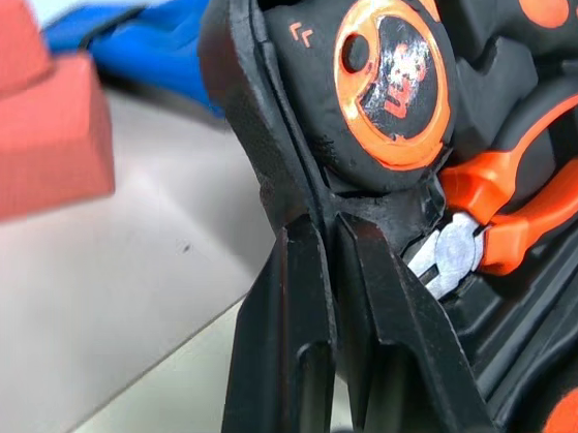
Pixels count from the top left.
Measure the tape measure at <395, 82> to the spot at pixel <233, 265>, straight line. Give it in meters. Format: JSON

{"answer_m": 0.120}

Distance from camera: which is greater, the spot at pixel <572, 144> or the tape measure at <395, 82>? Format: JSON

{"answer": "spot at pixel <572, 144>"}

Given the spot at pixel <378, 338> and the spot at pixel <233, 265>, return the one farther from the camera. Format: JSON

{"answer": "spot at pixel <233, 265>"}

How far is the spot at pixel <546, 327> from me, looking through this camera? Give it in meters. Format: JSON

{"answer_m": 0.142}

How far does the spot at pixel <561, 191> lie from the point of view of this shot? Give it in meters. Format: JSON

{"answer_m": 0.154}

